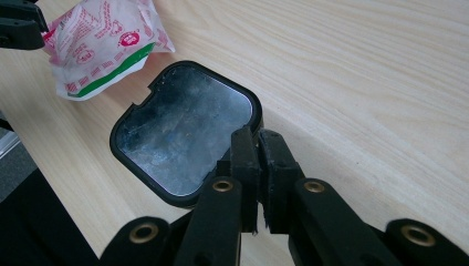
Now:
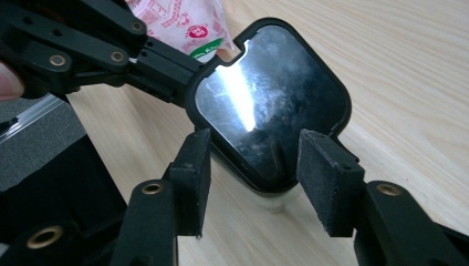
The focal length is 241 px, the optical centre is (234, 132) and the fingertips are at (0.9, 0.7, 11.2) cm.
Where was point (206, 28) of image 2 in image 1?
[138, 33]
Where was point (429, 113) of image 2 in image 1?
[375, 90]
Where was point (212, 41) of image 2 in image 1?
[145, 47]
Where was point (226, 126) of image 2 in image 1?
[137, 153]
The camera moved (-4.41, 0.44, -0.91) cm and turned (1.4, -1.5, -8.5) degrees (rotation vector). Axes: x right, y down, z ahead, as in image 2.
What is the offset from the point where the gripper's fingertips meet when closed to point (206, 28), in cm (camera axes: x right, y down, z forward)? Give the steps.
Match in image 1: (138, 33)
Lens distortion: small
With the camera's turn undone = (138, 33) rotated by (-1.4, 1.5, 8.5) degrees = (161, 28)
Disparity in x = 161 − 206 = -45 px
Pixels from centre = 161 − 234 = -73 px
Depth = (focal length × move right − pixels from centre × move ahead) / disparity = (241 × (-4.41) − (-73) × (-0.91)) / (-45) = (-1062.81 − 66.43) / (-45) = -1129.24 / (-45) = 25.1 cm
Right of the camera = (x − centre x) × depth / focal length = (206 − 234) × 25.1 / 241 = -2.9 cm
Down from the camera = (y − centre y) × depth / focal length = (28 − 132) × 25.1 / 241 = -10.8 cm
From the fingertips = (right, down, depth) − fingertips = (-2.9, -10.8, 25.1) − (0.9, 0.7, 11.2) = (-3.8, -11.5, 13.9) cm
Between the fingers? no
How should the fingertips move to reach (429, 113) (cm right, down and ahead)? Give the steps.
Match in image 1: (375, 90)
Lens distortion: small
With the camera's turn undone = (375, 90) rotated by (-1.4, 1.5, 8.5) degrees = (387, 117)
Disparity in x = 387 − 429 = -42 px
Pixels from centre = 387 − 234 = 153 px
Depth = (focal length × move right − pixels from centre × move ahead) / disparity = (241 × (-4.41) − 153 × (-0.91)) / (-42) = (-1062.81 − (-139.23)) / (-42) = -923.58 / (-42) = 22.0 cm
Right of the camera ≈ 18.1 cm
Down from the camera ≈ -1.8 cm
From the fingertips = (right, down, depth) − fingertips = (18.1, -1.8, 22.0) − (0.9, 0.7, 11.2) = (17.2, -2.5, 10.8) cm
Between the fingers? no
